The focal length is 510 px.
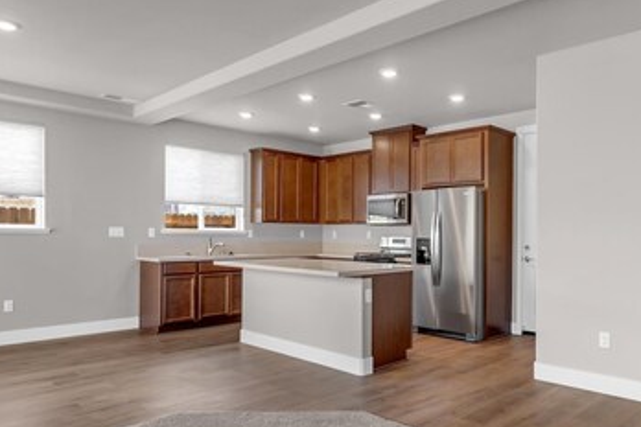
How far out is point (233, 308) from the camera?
6.93m

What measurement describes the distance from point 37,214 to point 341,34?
14.1 feet

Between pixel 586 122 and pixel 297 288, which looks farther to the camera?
pixel 297 288

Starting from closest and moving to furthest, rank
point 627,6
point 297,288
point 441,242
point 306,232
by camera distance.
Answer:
point 627,6
point 297,288
point 441,242
point 306,232

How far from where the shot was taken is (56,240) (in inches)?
240

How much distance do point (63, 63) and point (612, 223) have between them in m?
4.84

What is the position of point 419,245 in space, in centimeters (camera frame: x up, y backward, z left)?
(-41, -626, -125)

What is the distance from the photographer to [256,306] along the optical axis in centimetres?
551

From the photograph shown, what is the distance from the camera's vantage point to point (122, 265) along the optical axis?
21.6 feet

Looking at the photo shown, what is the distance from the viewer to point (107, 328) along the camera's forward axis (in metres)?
6.42

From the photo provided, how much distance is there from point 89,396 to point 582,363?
3.69m

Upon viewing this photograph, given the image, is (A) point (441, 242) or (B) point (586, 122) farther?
(A) point (441, 242)

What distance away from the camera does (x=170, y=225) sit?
23.6 feet

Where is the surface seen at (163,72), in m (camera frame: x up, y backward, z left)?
(1.34, -5.15, 1.48)

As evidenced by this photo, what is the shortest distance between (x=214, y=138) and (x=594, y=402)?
5.85 m

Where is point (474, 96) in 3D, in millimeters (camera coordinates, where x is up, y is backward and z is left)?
(1254, -5459, -1683)

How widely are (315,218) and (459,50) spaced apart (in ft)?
14.9

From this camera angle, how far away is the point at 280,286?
5205 mm

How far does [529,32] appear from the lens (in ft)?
12.0

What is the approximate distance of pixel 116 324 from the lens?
650 centimetres

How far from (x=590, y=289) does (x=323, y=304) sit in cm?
227

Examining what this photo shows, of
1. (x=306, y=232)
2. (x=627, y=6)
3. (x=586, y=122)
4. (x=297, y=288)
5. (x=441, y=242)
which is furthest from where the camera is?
(x=306, y=232)

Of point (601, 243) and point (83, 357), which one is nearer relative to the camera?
point (601, 243)
